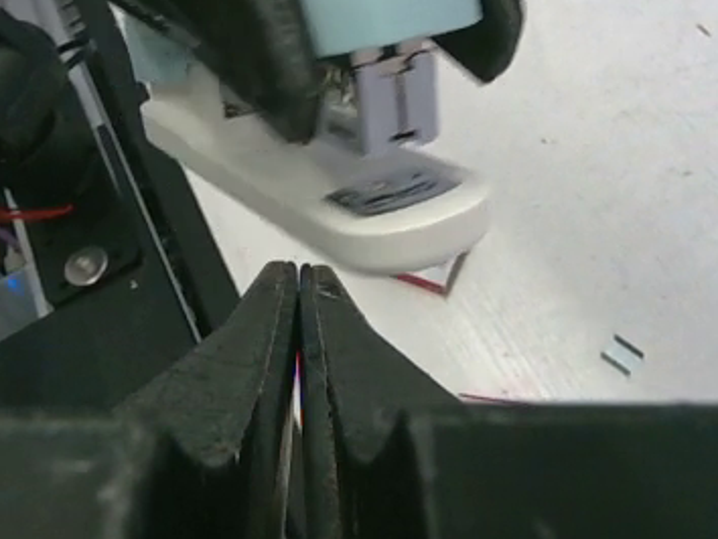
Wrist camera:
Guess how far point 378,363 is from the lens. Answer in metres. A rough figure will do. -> 0.10 metres
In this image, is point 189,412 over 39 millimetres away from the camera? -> yep
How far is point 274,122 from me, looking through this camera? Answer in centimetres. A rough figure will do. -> 11 centimetres
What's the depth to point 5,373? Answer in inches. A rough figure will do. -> 20 inches
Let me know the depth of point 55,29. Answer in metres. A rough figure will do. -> 0.66 metres
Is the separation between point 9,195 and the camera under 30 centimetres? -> nope
